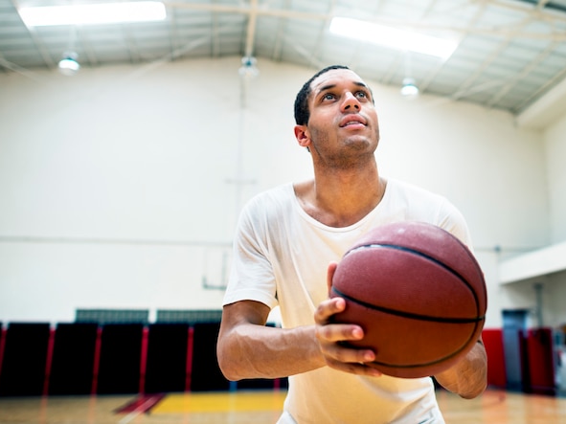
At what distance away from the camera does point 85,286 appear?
33.9ft

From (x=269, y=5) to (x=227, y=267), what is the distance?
5785 millimetres

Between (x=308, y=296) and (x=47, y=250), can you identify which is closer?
(x=308, y=296)

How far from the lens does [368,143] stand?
167cm

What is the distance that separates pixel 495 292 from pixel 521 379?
2103 mm

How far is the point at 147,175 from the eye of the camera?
11.1 metres

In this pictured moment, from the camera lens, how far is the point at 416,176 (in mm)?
11888

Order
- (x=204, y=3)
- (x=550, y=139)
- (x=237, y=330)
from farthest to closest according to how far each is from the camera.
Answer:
(x=550, y=139), (x=204, y=3), (x=237, y=330)

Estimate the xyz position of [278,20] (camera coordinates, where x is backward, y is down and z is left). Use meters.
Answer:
(-10.86, -4.36, 0.11)

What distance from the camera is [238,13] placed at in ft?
35.0

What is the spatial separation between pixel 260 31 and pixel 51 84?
16.7 feet

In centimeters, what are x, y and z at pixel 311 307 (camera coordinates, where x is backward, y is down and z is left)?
(-164, 33, -10)

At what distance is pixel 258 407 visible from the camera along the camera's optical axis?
7.25 m

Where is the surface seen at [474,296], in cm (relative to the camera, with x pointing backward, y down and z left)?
(-116, 20, -46)

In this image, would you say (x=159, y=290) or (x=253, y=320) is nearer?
(x=253, y=320)

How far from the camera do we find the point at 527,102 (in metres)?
12.3

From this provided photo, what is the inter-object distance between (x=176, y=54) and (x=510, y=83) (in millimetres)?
8079

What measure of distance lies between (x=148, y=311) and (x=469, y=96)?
31.4 feet

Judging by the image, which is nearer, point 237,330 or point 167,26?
point 237,330

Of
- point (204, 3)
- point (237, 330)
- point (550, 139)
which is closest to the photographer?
point (237, 330)

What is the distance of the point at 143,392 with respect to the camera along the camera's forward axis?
9145 mm

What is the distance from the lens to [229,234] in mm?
11039

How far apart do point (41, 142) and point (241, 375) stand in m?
11.0
